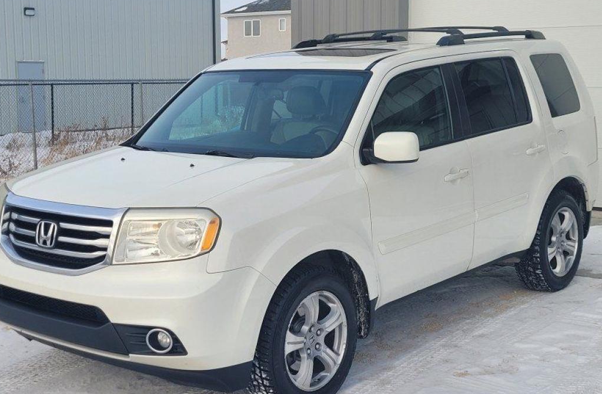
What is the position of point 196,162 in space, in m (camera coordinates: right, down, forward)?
(-0.57, -0.19, 4.63)

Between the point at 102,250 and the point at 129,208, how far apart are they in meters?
0.23

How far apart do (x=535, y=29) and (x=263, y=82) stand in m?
6.23

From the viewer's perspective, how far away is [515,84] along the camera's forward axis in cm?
617

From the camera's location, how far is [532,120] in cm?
618

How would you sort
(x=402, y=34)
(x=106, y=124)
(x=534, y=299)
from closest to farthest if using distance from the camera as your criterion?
(x=534, y=299)
(x=402, y=34)
(x=106, y=124)

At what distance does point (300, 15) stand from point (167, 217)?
30.0 feet

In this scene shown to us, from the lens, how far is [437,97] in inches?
212

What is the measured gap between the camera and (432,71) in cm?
543

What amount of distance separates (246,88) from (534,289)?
288 cm

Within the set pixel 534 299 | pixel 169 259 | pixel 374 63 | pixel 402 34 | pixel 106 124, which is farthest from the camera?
pixel 106 124

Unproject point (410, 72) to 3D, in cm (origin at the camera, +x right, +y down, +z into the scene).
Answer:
(68, -77, 525)

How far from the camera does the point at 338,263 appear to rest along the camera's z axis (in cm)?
457

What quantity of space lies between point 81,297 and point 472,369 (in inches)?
91.6

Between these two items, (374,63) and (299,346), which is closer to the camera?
(299,346)

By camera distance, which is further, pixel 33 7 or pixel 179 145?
pixel 33 7

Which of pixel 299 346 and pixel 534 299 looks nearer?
pixel 299 346

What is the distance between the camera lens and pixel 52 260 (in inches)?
163

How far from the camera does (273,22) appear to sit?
5941 cm

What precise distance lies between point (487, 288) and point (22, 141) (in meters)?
14.2

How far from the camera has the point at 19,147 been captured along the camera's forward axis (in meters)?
17.8

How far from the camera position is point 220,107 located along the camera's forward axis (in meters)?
5.42

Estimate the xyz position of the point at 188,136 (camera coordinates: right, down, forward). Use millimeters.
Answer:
(-716, -387, 5390)
